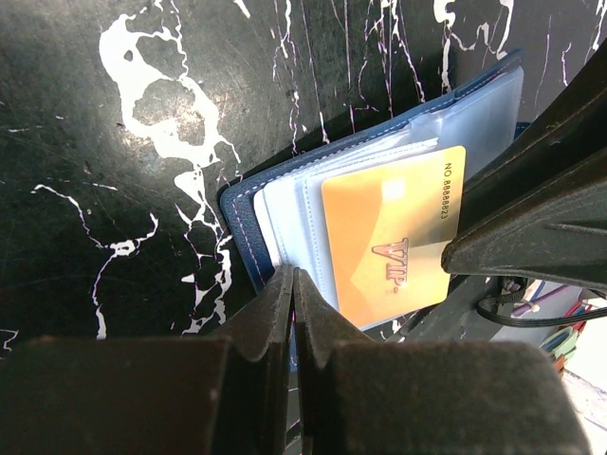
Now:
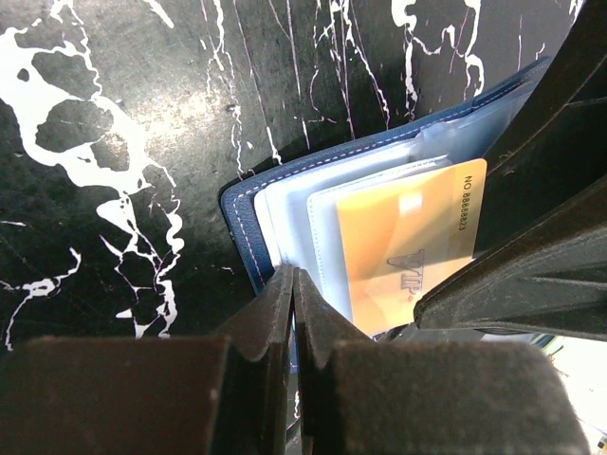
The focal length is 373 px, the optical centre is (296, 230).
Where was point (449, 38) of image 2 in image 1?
[483, 35]
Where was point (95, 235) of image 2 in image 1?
[171, 203]
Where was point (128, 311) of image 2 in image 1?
[191, 276]
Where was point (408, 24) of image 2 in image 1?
[447, 20]
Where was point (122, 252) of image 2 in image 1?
[191, 220]
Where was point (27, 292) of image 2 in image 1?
[112, 251]
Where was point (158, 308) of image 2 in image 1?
[216, 276]
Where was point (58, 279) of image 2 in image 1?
[138, 241]
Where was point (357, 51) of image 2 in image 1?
[401, 45]
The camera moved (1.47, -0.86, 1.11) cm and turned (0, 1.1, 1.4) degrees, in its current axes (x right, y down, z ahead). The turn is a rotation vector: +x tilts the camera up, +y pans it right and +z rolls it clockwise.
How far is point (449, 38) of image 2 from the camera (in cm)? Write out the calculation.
Match in image 1: (483, 35)
Lens distortion: small
With the camera's turn undone = (483, 35) rotated by (0, -1.1, -1.4) degrees = (469, 32)
Shift in x = 469 - 449 = 20 px
Pixels from centre = 469 - 296 = 173 px
Depth = (focal length · move right - pixels from centre · move ahead) / shift = (373 · 1.47 - 173 · 1.11) / 20 = (548.31 - 192.03) / 20 = 356.28 / 20 = 17.8 cm
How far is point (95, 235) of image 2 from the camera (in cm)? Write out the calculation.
Match in image 1: (171, 203)
Lens distortion: small
With the camera's turn undone = (171, 203) rotated by (0, -1.1, -1.4) degrees = (162, 206)
Shift in x = 162 - 95 = 67 px
Pixels from centre = 162 - 296 = -134 px
Depth = (focal length · move right - pixels from centre · move ahead) / shift = (373 · 1.47 - (-134) · 1.11) / 67 = (548.31 - (-148.74)) / 67 = 697.05 / 67 = 10.4 cm
